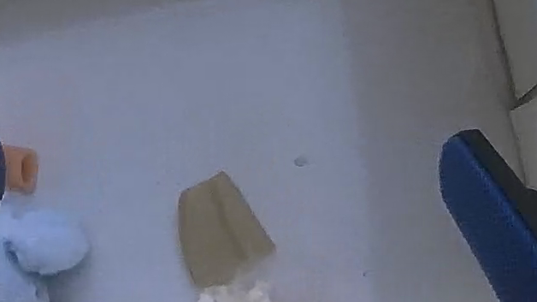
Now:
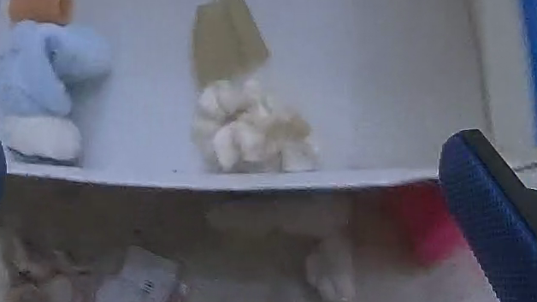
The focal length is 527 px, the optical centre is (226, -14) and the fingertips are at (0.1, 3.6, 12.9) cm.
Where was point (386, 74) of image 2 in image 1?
[422, 267]
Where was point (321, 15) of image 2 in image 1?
[337, 197]
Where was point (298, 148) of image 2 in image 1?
out of view
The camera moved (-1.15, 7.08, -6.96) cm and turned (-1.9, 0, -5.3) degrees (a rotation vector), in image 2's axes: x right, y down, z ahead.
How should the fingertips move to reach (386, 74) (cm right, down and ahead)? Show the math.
In image 1: (422, 267)
Lens distortion: too large to triangulate
Depth ≈ 25.5 cm
Right of the camera ≈ 8.1 cm
Down from the camera ≈ 4.4 cm
From the fingertips = (right, down, depth) − fingertips = (8.1, 4.4, 25.5) − (0.1, 3.6, 12.9) = (8.0, 0.8, 12.6) cm
If I closed now, would that point be between the fingertips? no
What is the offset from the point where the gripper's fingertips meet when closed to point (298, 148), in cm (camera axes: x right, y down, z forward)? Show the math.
In image 1: out of view, so can't triangulate
Depth ≈ 24.6 cm
Right of the camera ≈ 3.5 cm
Down from the camera ≈ 7.9 cm
From the fingertips = (right, down, depth) − fingertips = (3.5, 7.9, 24.6) − (0.1, 3.6, 12.9) = (3.4, 4.3, 11.7) cm
If I closed now, would that point be between the fingertips? no
